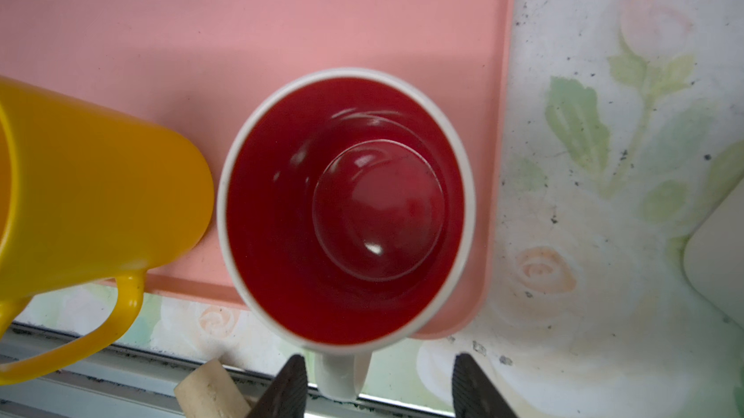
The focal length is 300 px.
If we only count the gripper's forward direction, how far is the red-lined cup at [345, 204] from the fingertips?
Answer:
The axial distance from the jaws to the red-lined cup at [345, 204] is 8 centimeters.
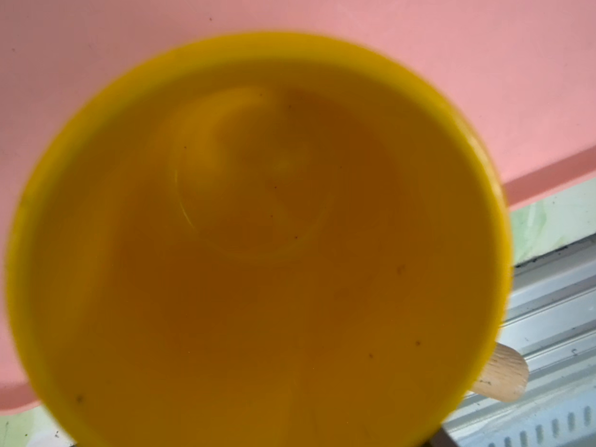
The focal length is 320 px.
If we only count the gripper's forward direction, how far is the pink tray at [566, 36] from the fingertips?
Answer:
The axial distance from the jaws to the pink tray at [566, 36] is 9 centimeters.
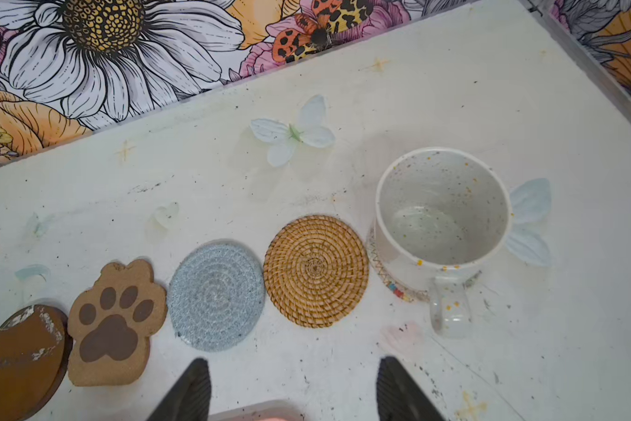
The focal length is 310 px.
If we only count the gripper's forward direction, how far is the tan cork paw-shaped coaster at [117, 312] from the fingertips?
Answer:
The axial distance from the jaws to the tan cork paw-shaped coaster at [117, 312] is 18 centimeters.
